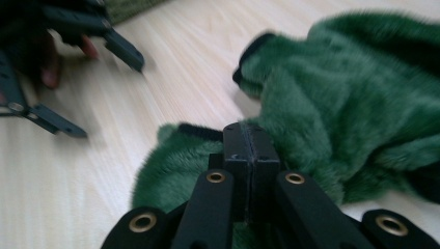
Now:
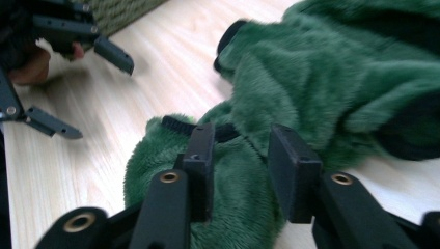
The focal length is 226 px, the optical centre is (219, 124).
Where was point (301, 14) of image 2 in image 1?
[329, 30]
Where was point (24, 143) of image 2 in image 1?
[17, 135]
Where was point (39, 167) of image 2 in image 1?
[33, 161]
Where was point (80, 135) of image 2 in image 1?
[85, 135]
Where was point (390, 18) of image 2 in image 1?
[422, 46]
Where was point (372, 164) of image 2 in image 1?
[391, 198]
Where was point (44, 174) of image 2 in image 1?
[37, 169]
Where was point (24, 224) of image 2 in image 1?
[11, 223]
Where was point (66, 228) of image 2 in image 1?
on the gripper
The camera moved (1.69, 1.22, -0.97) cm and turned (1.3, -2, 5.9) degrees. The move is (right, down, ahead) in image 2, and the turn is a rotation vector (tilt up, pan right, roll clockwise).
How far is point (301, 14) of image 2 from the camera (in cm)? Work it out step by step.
Same point in image 1: (329, 30)
Lens distortion: small
Without the rotation = (329, 30) rotated by (-1.3, 2, -5.9) degrees = (328, 23)
Parallax in x = 328 - 301 = 27 px
Pixels from centre = 328 - 219 = 109 px
Depth = (focal length × move right - pixels from centre × move ahead) / parallax = (226 × 1.69 - 109 × (-0.97)) / 27 = (381.94 - (-105.73)) / 27 = 487.67 / 27 = 18.1 cm
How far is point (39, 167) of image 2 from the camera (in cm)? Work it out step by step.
Same point in image 1: (33, 161)
Lens distortion: small
Without the rotation = (33, 161) rotated by (-1.3, 2, -5.9) degrees = (50, 183)
Parallax in y = 183 - 167 = 16 px
Pixels from centre = 183 - 124 = 59 px
Depth = (focal length × move down - pixels from centre × move ahead) / parallax = (226 × 1.22 - 59 × (-0.97)) / 16 = (275.72 - (-57.23)) / 16 = 332.95 / 16 = 20.8 cm
